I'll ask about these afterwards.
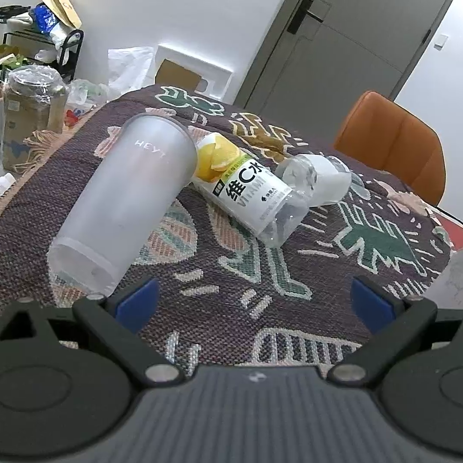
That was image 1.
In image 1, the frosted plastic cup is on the left.
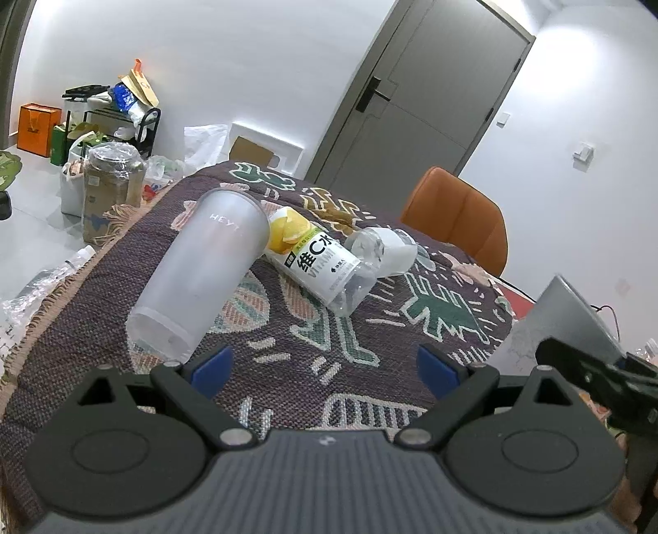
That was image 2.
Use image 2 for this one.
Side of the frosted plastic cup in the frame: left.
